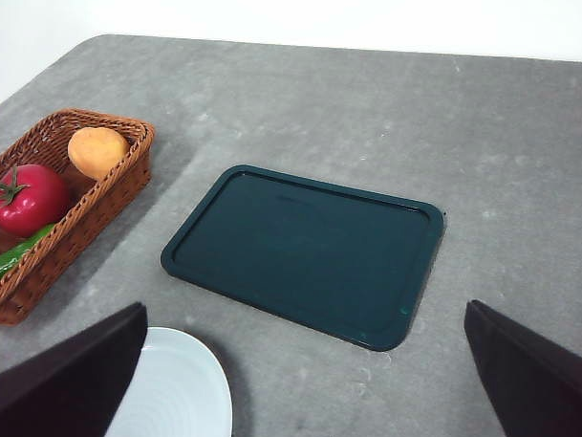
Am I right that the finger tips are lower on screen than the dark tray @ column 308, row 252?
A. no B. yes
B
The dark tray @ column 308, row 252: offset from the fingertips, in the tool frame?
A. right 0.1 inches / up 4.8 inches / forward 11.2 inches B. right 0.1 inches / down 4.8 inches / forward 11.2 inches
B
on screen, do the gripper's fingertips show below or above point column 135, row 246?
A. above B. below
B
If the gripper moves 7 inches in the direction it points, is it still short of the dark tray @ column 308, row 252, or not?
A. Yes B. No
A
